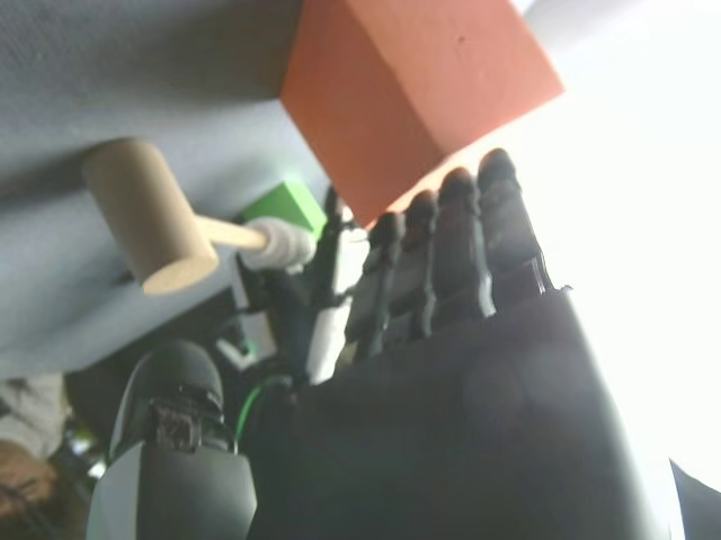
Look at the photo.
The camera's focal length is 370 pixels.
Q1. What depth does the camera see the point at [101, 77] at? I need it in centimeters.
A1. Somewhere near 15.0 cm.

Q2. Would the point at [395, 81] be farther from the viewpoint than the point at [205, 172]?
A2. no

Q3. distance from camera to the point at [451, 119]? I need it in centimeters.
A3. About 16.8 cm.

Q4. ok so the point at [11, 118] and the point at [125, 197], which one is further away from the camera in this shot
A4. The point at [125, 197] is the farther one.

Q5. Quick one: depth of the point at [477, 118]? I need it in centimeters.
A5. 17.2 cm from the camera.

Q6. How far is the point at [125, 197] away from the point at [477, 118]? I need it in centimeters.
A6. The distance is about 17.4 cm.

